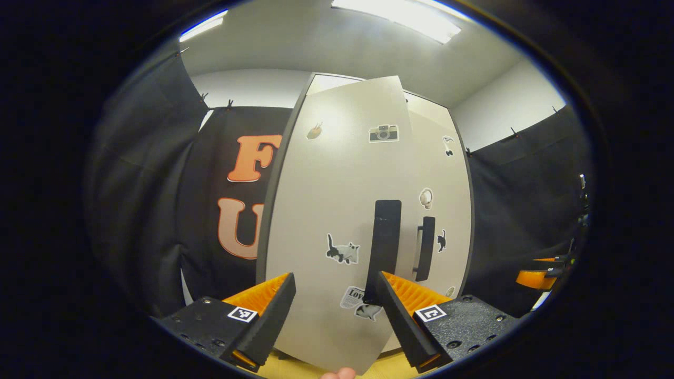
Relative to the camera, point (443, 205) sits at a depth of 31.5 centimeters.
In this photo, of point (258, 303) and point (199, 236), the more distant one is point (199, 236).
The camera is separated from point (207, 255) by 58.7 centimeters.
